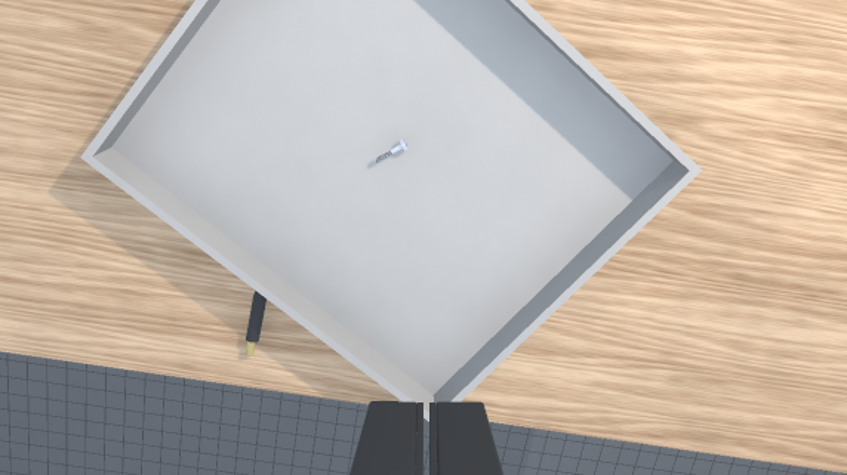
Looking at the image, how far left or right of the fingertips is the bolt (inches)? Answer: 0.7 inches to the left
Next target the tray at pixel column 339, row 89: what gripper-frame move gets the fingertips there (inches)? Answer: 2.0 inches to the left, 1.0 inches up and 11.2 inches forward
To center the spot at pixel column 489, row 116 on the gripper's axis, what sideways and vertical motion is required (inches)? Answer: 1.4 inches to the right and 0.4 inches up
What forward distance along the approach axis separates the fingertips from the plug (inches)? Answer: approx. 10.9 inches
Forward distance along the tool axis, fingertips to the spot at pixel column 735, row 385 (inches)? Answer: approx. 11.4 inches
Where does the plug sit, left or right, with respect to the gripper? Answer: left
